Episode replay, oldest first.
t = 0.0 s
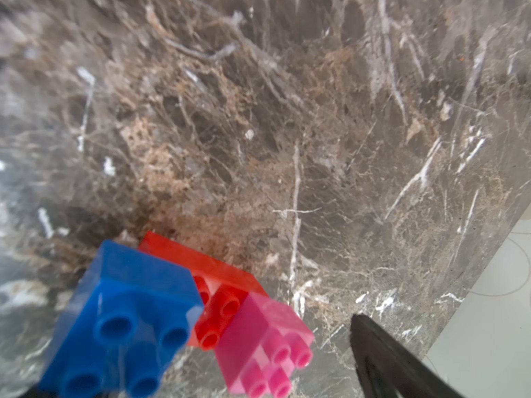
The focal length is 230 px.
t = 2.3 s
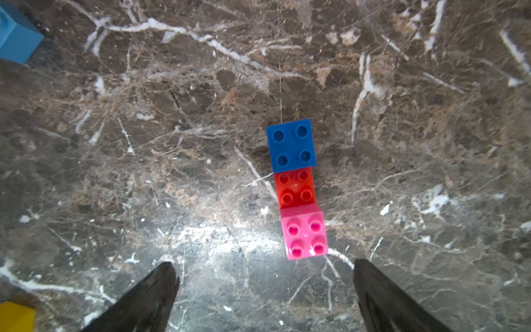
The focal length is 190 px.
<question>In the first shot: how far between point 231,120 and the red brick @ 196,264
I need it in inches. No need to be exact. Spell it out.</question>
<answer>Two inches.</answer>
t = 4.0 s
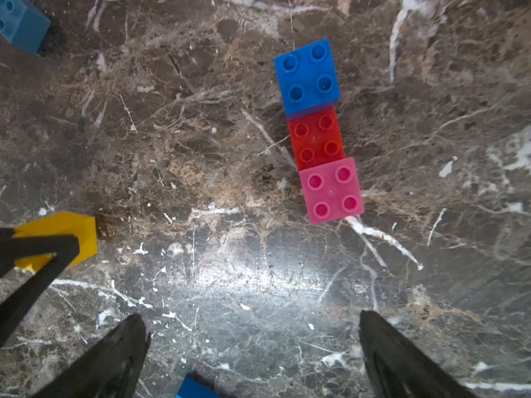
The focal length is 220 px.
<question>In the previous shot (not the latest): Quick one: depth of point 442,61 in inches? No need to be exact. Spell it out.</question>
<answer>Six inches.</answer>
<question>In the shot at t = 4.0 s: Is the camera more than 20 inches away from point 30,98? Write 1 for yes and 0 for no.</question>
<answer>0</answer>
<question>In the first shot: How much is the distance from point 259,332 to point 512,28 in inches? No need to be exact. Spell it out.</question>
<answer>Ten inches.</answer>
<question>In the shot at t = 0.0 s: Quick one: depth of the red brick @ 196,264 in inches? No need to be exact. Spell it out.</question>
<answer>Four inches.</answer>
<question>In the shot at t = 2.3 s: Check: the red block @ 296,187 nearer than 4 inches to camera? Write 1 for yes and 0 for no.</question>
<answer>0</answer>
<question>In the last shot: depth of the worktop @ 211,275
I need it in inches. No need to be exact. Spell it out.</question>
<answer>Eight inches.</answer>
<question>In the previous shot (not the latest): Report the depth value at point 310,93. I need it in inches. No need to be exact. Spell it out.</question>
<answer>Six inches.</answer>
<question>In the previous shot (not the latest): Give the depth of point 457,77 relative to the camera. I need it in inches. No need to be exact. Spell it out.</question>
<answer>Six inches.</answer>
